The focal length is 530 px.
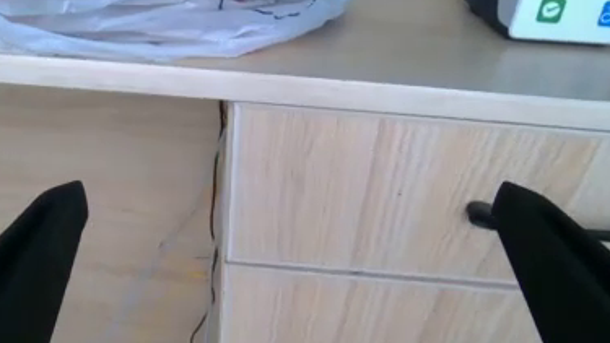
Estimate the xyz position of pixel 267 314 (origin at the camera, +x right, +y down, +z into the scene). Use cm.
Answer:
(-3.1, 12.2, 43.7)

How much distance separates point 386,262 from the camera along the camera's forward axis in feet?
1.325

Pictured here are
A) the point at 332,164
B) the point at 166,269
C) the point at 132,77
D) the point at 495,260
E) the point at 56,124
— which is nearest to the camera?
the point at 132,77

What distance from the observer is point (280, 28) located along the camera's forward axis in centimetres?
34.2

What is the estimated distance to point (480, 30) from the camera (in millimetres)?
435

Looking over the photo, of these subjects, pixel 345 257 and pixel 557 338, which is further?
pixel 345 257

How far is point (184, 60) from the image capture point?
31.5 cm

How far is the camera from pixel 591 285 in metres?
0.099

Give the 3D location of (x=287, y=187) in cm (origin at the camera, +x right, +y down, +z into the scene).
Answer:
(-1.2, 1.2, 36.5)

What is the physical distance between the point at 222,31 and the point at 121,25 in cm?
5.9

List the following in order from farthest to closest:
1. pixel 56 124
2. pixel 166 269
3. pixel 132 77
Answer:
pixel 166 269 > pixel 56 124 > pixel 132 77

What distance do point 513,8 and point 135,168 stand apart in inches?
25.73

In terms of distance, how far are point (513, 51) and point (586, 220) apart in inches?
5.16

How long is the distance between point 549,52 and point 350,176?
17.6 centimetres

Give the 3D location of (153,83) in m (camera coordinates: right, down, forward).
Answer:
(-0.091, -0.053, 0.313)

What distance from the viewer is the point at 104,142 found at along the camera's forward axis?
2.791 feet

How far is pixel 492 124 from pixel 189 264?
0.754 meters

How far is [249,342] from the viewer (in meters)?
0.456

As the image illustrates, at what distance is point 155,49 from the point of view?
30.6cm

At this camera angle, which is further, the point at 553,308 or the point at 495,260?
the point at 495,260

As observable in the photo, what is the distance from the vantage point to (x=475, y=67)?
0.358 meters

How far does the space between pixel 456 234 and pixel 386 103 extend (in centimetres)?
12.5

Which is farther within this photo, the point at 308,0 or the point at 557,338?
the point at 308,0
